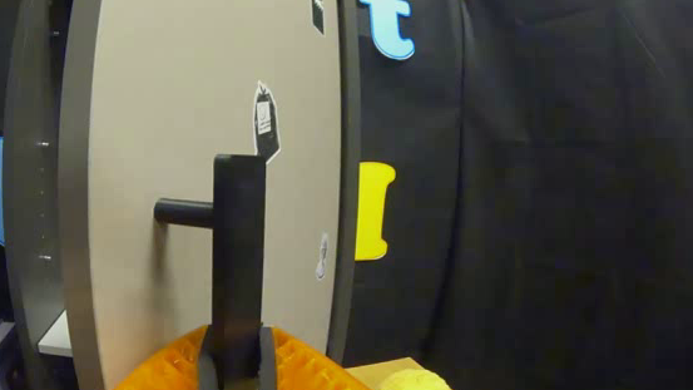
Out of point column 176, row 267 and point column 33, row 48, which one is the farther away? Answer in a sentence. For point column 176, row 267 versus point column 33, row 48, the deeper object is point column 33, row 48.
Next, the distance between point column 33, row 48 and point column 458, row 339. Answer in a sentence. Point column 458, row 339 lies at a distance from point column 33, row 48 of about 131.7 cm.
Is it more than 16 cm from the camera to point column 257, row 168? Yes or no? No
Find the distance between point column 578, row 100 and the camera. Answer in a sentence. From where the picture was taken, point column 578, row 100 is about 88.2 cm away.
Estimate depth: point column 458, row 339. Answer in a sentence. Measured from the camera, point column 458, row 339 is 117.5 cm away.
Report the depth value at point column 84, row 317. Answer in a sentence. The photo places point column 84, row 317 at a depth of 9.9 cm.
